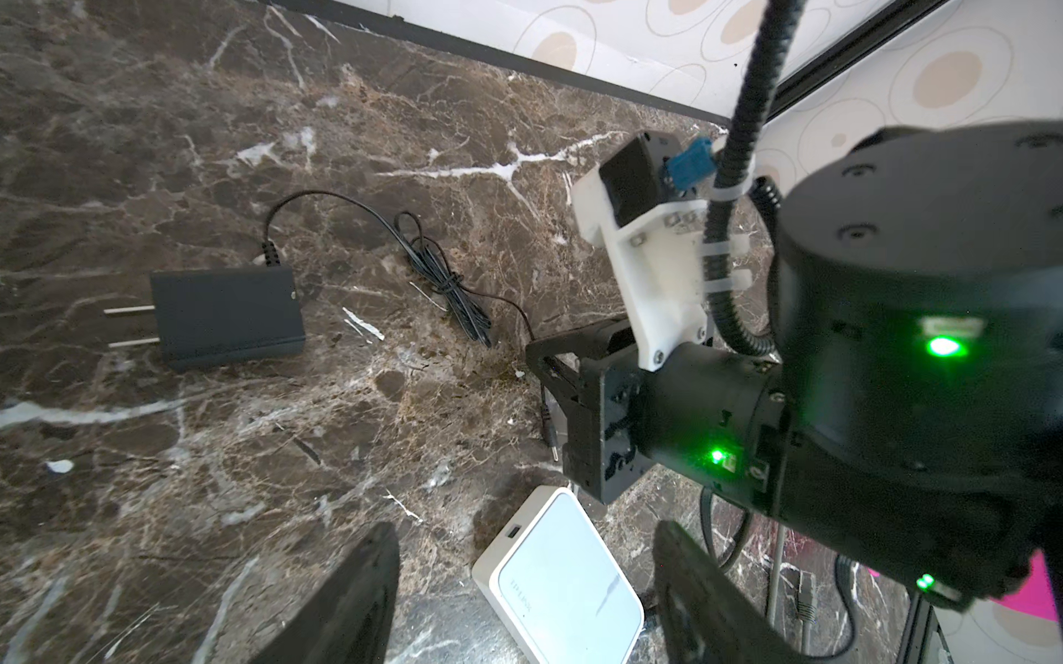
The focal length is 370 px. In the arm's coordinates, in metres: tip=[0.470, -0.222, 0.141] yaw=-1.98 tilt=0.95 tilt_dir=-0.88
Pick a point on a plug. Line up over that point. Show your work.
Plug: pixel (227, 314)
Going straight down, the gripper lands at: (391, 511)
Error right in the picture ≈ -0.082 m
Error up in the picture ≈ 0.076 m
Picture right, in the arm's axes = (cos(yaw), sin(yaw)) = (cos(-1.98), sin(-1.98)) = (-0.398, -0.917)
Picture up, in the arm's axes = (-sin(yaw), cos(yaw)) = (0.917, -0.398)
Move = error right × picture right + error up × picture up = -0.082 × (-0.398, -0.917) + 0.076 × (0.917, -0.398) = (0.102, 0.045) m
Goal = tip + move = (0.470, -0.222) + (0.102, 0.045) = (0.572, -0.177) m
Length of the move = √(0.102² + 0.045²) = 0.111 m
Lined up to begin with (within 0.02 m)? 0.111 ≥ 0.02, so no
